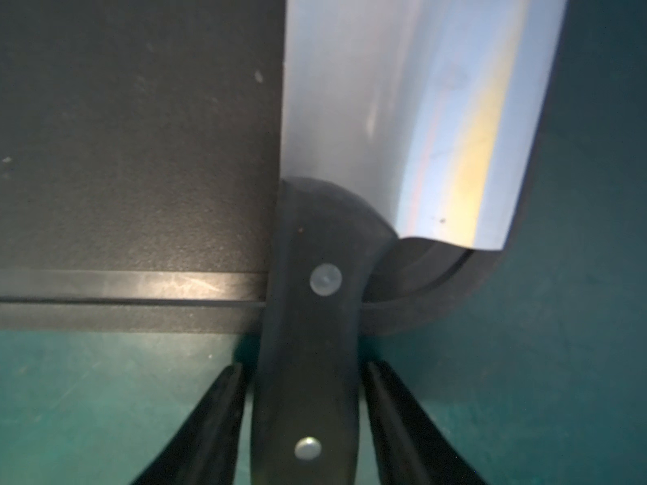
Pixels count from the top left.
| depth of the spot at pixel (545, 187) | 87 mm |
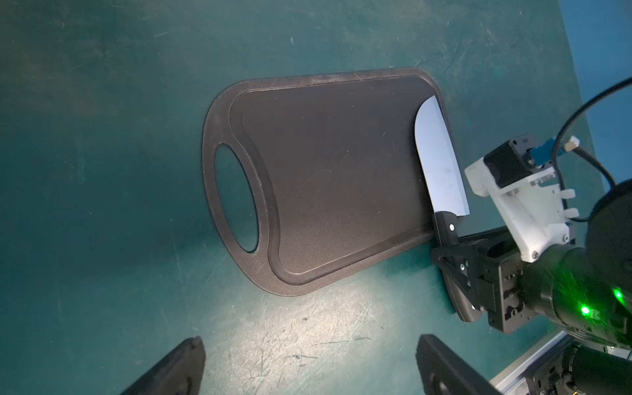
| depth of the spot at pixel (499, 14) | 344 mm |
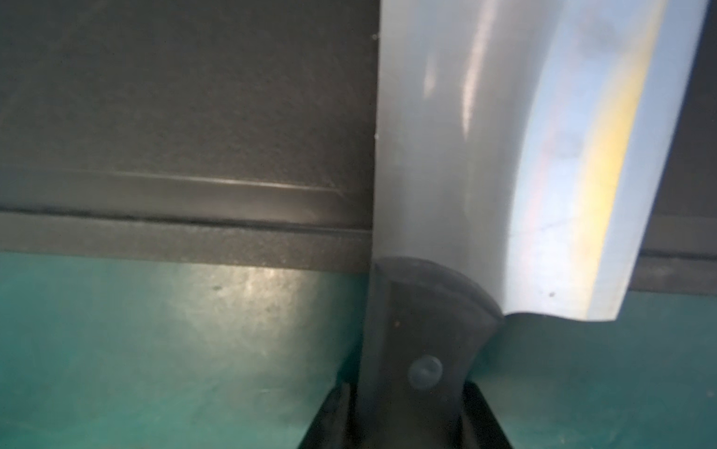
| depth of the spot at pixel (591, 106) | 64 mm |
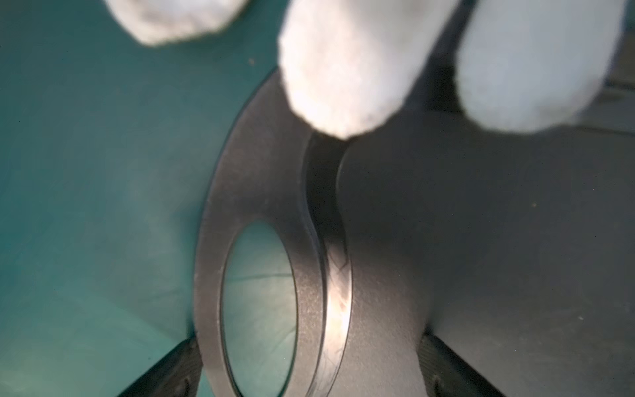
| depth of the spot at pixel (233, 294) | 85 mm |
